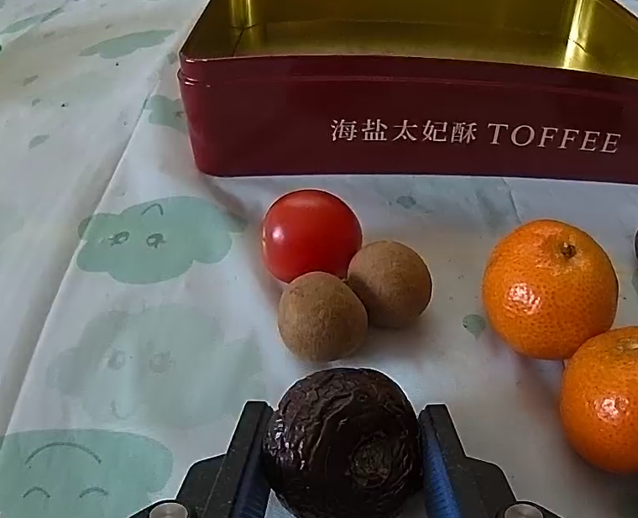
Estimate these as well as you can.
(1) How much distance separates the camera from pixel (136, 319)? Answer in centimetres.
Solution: approximately 15.9 centimetres
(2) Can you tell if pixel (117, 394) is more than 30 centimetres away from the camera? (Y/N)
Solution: N
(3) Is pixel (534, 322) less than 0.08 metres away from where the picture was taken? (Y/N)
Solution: N
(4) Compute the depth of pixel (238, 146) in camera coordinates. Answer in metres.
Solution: approximately 0.199 metres
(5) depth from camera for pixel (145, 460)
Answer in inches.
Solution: approximately 4.9 inches
